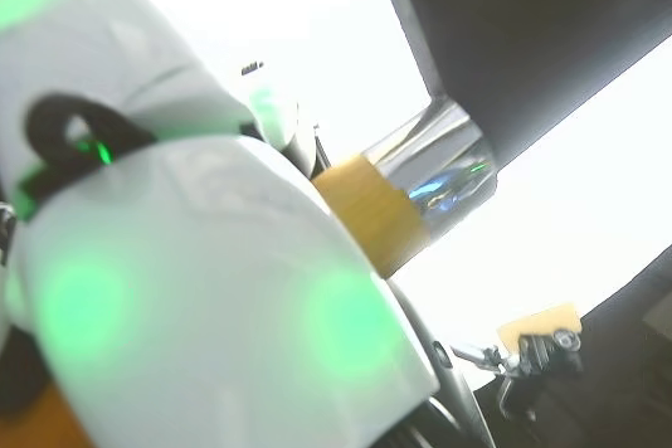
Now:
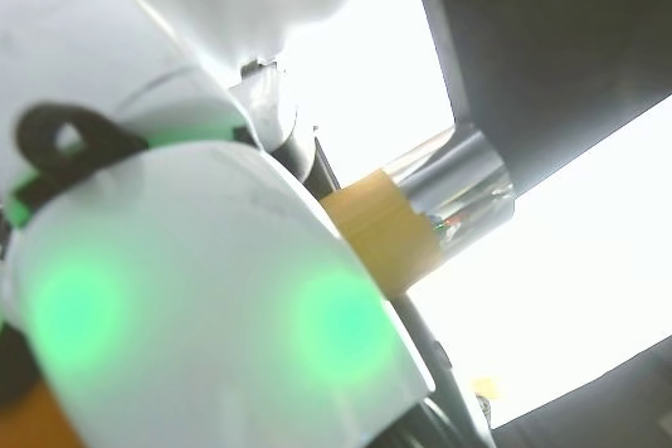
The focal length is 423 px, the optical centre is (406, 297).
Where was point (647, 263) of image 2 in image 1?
out of view
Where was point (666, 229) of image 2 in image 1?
out of view
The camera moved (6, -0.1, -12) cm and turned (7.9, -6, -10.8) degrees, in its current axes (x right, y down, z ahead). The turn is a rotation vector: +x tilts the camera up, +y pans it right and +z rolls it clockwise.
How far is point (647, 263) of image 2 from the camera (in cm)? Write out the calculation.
Same point in image 1: out of view, so can't triangulate
Depth ≈ 59.2 cm
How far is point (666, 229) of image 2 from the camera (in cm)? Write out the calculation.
Same point in image 1: out of view, so can't triangulate
Depth ≈ 56.1 cm
